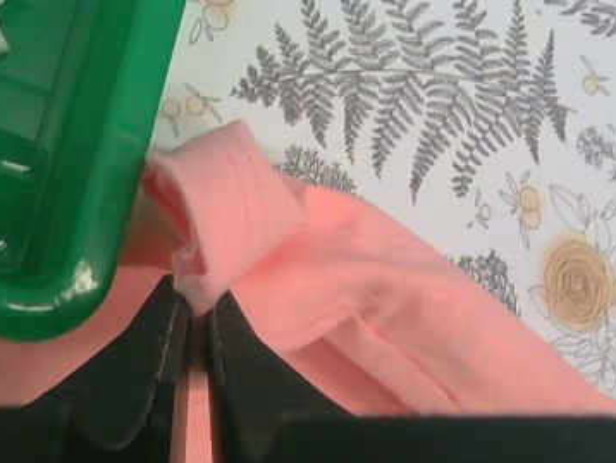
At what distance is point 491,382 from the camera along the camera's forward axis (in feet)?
0.690

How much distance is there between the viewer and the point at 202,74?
0.230m

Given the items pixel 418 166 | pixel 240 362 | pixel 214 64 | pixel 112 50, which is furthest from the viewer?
pixel 418 166

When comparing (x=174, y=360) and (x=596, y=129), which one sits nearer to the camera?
(x=174, y=360)

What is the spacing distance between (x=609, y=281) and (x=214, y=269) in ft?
0.765

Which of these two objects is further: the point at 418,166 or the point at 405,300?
the point at 418,166

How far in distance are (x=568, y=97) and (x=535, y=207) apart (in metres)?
0.055

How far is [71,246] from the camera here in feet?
0.474

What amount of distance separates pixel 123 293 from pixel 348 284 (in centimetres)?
6.2

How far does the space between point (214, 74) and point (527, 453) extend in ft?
0.696

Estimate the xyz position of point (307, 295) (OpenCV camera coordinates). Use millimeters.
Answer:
(-1, 15, 168)

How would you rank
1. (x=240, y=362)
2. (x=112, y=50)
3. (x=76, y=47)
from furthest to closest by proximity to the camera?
(x=76, y=47), (x=112, y=50), (x=240, y=362)

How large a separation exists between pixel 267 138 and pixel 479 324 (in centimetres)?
9.4

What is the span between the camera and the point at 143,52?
0.156 metres

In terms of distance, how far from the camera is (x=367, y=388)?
0.198 meters

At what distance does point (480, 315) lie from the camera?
20.2 centimetres

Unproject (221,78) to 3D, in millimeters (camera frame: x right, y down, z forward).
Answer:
(-31, -54, 233)

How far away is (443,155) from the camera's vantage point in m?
0.278

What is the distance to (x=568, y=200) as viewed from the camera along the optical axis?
0.309m

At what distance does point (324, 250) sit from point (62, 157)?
81 mm

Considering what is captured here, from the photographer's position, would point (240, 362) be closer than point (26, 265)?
Yes

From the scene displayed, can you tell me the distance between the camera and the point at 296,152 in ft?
0.805

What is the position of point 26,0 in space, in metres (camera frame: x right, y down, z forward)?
(-0.088, -0.072, 0.198)
